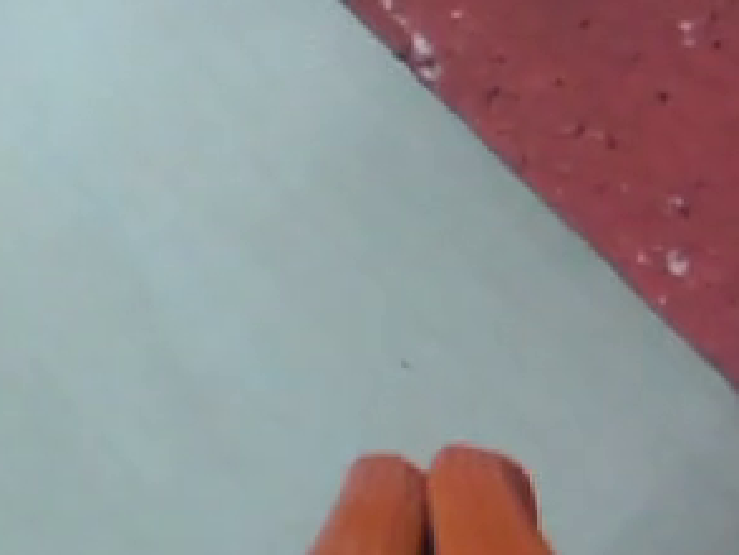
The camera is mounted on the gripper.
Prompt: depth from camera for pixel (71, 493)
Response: It's about 21.8 centimeters away.

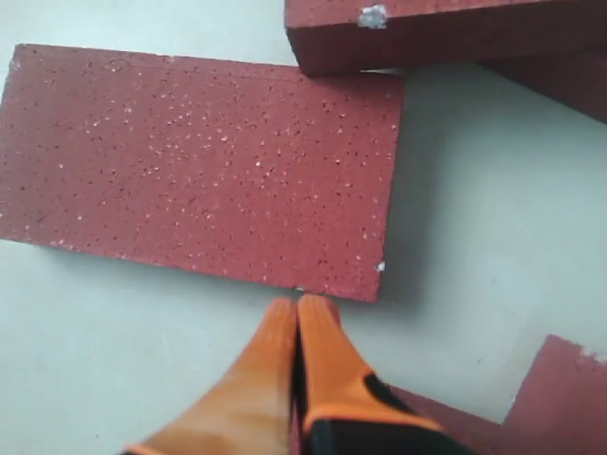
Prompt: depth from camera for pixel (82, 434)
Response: It's about 29.5 centimeters away.

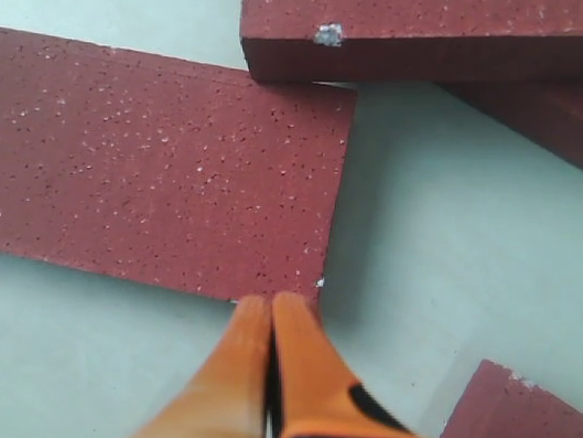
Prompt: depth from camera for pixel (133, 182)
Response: It's about 27.5 centimeters away.

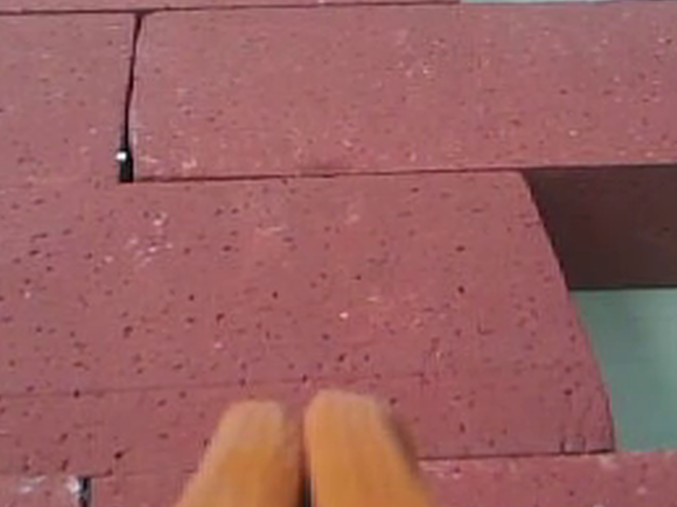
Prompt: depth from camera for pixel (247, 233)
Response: It's about 37.3 centimeters away.

